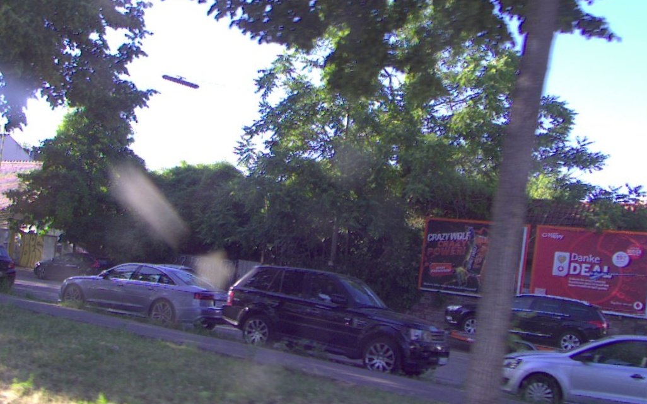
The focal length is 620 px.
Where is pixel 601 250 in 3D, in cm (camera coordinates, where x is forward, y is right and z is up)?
(2154, 935, -162)

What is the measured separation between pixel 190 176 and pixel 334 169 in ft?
42.4

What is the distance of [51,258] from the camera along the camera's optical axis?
112ft

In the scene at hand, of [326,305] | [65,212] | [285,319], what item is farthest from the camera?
[65,212]

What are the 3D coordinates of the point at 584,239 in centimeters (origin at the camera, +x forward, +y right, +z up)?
(2183, 887, -129)

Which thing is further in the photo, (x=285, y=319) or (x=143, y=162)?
(x=143, y=162)

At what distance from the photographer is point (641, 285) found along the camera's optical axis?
2085 centimetres

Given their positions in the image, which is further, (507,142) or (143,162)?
(143,162)

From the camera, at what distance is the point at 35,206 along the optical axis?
104 ft

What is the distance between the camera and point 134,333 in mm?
11294

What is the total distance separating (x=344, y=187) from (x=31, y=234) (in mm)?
19742

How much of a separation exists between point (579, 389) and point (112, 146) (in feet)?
91.2

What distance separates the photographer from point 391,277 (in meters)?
23.8

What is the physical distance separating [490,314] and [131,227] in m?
29.1

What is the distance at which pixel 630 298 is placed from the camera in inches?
823

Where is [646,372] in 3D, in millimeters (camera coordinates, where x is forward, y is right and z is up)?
(9352, 4796, -2460)

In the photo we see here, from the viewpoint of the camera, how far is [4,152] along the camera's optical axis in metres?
51.4

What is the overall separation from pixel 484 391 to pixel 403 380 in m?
6.11

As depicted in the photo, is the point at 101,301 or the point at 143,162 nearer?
the point at 101,301

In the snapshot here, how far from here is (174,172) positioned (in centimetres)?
3523

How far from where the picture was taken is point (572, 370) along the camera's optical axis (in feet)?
32.0

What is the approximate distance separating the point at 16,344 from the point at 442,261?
18.1 m

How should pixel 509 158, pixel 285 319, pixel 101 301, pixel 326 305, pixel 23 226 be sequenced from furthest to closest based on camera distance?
pixel 23 226, pixel 101 301, pixel 326 305, pixel 285 319, pixel 509 158
